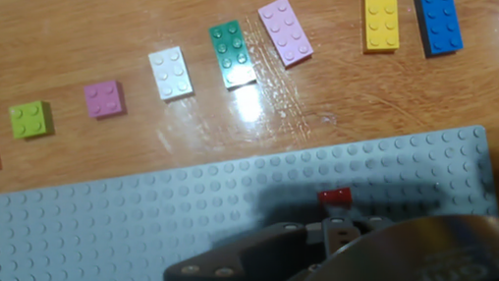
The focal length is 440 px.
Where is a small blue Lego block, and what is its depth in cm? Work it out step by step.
Position in the image: (442, 42)
Edges: (417, 10), (453, 2)
Size in pixels = sqrt((453 - 417)^2 + (10 - 2)^2) = 37 px
Real size ≈ 1.8 cm
Depth = focal length * real size / size in pixels = 440 * 1.8 / 37 = 21.4 cm
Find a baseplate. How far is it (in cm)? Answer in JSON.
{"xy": [99, 231], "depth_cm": 22.2}
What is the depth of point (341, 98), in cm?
23.1
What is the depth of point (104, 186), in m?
0.223
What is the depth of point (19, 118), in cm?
21.8
